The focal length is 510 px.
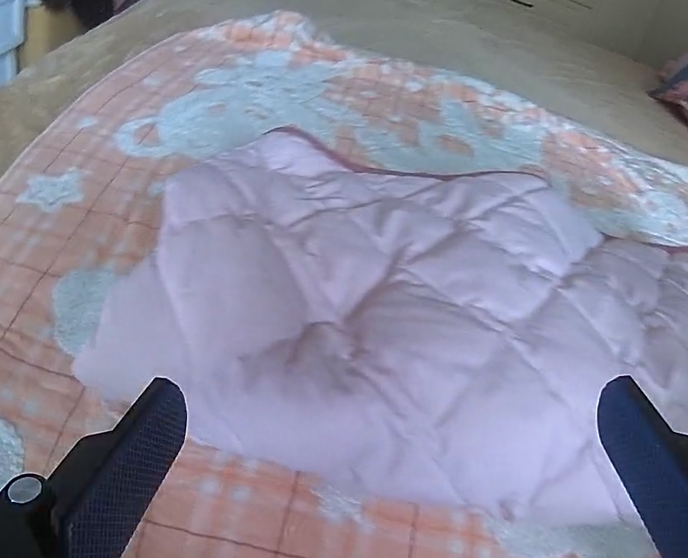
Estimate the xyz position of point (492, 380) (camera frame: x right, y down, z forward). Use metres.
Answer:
(0.074, 0.052, 0.246)

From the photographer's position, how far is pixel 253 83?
2.168 feet

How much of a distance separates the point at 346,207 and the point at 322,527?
8.42 inches

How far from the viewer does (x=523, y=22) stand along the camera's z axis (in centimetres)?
153.3

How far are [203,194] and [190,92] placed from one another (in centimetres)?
40.7

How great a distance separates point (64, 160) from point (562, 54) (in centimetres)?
139.0

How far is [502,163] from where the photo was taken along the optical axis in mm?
666

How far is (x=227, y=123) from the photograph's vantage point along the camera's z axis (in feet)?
1.891

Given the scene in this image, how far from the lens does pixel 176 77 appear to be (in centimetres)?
63.1

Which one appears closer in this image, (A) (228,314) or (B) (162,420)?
(B) (162,420)

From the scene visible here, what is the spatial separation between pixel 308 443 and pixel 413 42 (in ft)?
3.211

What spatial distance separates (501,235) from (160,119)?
0.417 m

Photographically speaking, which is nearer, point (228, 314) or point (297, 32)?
point (228, 314)

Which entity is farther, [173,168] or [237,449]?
[173,168]

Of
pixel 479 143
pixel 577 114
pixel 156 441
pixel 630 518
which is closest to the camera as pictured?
pixel 156 441

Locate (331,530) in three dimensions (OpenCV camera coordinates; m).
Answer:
(-0.010, 0.150, 0.277)

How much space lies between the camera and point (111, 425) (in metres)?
0.286

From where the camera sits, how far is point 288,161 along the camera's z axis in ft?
1.344

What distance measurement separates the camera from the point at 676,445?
0.075m

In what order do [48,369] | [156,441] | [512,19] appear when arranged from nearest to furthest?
[156,441], [48,369], [512,19]

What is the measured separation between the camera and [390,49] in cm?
92.8

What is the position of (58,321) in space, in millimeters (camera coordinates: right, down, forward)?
(-209, 34, 331)

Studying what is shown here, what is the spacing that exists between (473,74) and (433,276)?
30.74 inches
